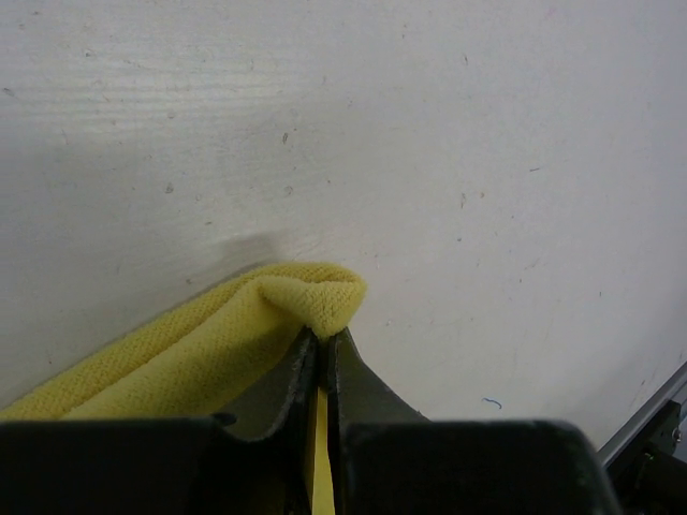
How should I move, left or right, to get my gripper in line with the yellow cloth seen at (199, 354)? -> The yellow cloth is positioned to the gripper's left.
